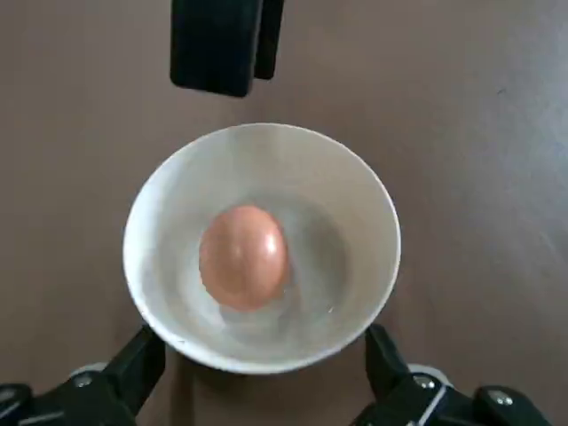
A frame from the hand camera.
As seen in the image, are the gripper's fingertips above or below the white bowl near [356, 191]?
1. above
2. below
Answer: 2
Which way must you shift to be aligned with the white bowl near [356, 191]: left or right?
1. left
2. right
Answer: 2
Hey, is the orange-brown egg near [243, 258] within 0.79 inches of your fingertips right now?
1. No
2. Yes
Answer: 1
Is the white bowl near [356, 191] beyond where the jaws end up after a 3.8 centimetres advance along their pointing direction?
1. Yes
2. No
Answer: 2
